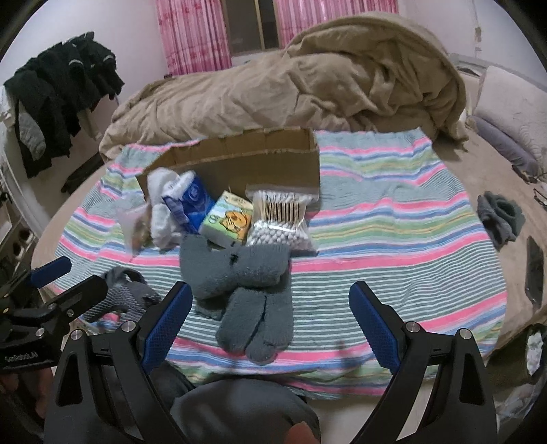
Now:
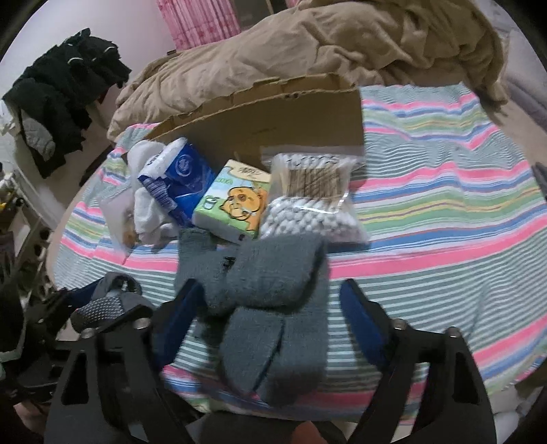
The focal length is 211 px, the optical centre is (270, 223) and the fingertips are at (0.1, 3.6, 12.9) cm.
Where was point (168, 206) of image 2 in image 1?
[182, 220]
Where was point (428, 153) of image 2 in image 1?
[372, 191]
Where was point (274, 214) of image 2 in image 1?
[256, 231]
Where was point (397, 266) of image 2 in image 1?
[337, 266]
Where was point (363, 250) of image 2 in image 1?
[314, 255]
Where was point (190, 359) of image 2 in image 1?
[192, 329]
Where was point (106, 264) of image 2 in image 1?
[112, 261]
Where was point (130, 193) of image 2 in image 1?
[145, 207]
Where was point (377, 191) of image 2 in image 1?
[326, 219]
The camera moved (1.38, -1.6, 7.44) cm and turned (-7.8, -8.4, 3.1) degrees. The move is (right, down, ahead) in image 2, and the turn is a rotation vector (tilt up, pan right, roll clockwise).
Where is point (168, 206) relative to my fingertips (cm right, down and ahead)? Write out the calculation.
In image 1: (182, 220)
Lens distortion: small
Without the rotation = (182, 220) rotated by (7.8, 8.4, -3.1) degrees = (215, 196)
Disparity in x = 215 - 168 = 47 px
Pixels from centre = 215 - 270 = -55 px
Depth = (focal length · move right - pixels from centre · move ahead) / disparity = (211 · 1.38 - (-55) · 7.44) / 47 = (291.18 - (-409.2)) / 47 = 700.38 / 47 = 14.9 cm
Right of the camera ≈ -7.9 cm
Down from the camera ≈ -1.3 cm
Offset = (right, down, depth) - fingertips = (-7.9, -1.3, 14.9) - (0.1, 3.6, 12.9) = (-8.0, -4.9, 2.0) cm
Between the fingers? no
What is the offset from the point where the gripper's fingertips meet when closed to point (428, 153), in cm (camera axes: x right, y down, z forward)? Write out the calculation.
In image 1: (372, 191)
Lens distortion: too large to triangulate
Depth by eye ≈ 16.3 cm
Right of the camera ≈ 16.3 cm
Down from the camera ≈ -7.2 cm
Offset = (right, down, depth) - fingertips = (16.3, -7.2, 16.3) - (0.1, 3.6, 12.9) = (16.2, -10.8, 3.4) cm
Between the fingers? no
